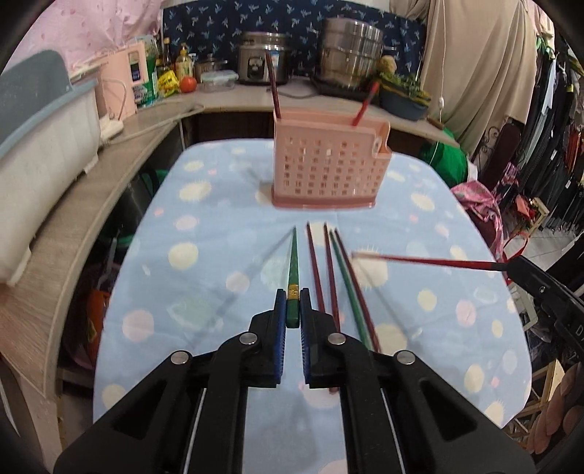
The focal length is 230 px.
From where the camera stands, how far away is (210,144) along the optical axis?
0.495 metres

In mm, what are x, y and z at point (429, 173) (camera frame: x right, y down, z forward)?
(377, -175, 520)

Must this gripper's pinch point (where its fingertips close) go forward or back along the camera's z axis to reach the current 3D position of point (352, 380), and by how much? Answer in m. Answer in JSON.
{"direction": "back", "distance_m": 0.075}

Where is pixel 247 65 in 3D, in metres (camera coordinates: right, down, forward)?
(-0.186, -0.705, 0.717)

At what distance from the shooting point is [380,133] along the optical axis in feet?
1.085

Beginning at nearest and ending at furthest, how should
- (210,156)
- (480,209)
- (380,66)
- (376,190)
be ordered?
1. (376,190)
2. (210,156)
3. (380,66)
4. (480,209)

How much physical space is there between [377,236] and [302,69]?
3.768ft

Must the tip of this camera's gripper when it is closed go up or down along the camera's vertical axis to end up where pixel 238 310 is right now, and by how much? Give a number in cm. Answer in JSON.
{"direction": "down", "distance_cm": 5.1}

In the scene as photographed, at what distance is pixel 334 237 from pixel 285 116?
0.638 feet

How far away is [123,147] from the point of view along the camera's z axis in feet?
1.166

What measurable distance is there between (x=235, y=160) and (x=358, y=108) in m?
0.569

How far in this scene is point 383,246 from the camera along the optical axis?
1.062 feet

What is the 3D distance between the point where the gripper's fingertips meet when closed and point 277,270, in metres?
0.155

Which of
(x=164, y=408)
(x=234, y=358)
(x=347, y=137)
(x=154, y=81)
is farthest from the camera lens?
(x=154, y=81)

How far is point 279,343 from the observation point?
3.05 inches

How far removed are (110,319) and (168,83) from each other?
3.157 feet

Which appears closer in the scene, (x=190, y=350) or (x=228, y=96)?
(x=190, y=350)

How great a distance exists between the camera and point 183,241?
0.978 ft

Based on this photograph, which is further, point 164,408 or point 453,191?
point 453,191

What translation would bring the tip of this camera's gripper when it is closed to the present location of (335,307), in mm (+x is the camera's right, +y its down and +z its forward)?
(50, 50, 123)

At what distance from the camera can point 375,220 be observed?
0.358 meters

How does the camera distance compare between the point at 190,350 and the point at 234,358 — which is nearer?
the point at 234,358

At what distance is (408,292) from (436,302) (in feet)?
0.168

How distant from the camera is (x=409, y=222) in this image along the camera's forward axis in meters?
0.365

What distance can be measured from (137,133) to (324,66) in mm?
755

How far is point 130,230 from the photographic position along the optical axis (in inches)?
19.45

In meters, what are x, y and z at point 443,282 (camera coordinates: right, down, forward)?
(0.234, 0.071, 0.287)
